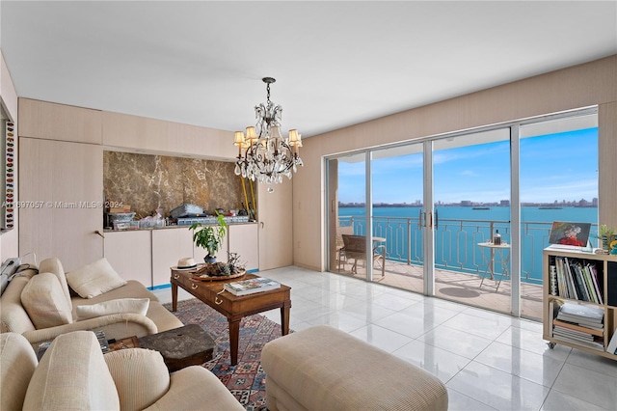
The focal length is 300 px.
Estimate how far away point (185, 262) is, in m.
3.604
